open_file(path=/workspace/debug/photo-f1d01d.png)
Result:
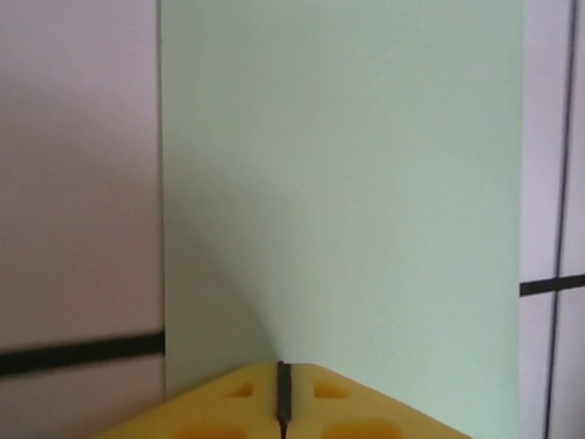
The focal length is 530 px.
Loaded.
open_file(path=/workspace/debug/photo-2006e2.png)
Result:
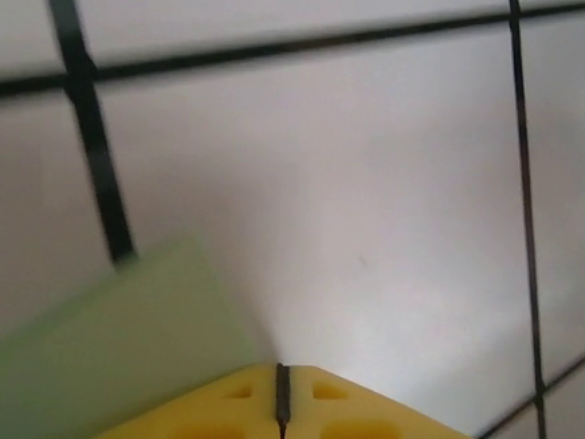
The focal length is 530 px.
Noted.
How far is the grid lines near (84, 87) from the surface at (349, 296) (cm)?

6.1 cm

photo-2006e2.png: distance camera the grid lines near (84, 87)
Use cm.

7.2 cm

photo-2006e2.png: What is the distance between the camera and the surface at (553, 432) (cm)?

15.6 cm

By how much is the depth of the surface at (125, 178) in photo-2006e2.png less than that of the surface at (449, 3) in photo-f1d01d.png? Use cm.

4.3 cm

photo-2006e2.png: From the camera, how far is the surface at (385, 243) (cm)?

10.8 cm

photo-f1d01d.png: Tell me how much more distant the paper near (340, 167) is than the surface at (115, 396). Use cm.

2.4 cm

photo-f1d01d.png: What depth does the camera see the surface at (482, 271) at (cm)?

13.6 cm

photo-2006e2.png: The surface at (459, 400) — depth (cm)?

12.9 cm

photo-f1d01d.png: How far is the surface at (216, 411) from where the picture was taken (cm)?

7.5 cm

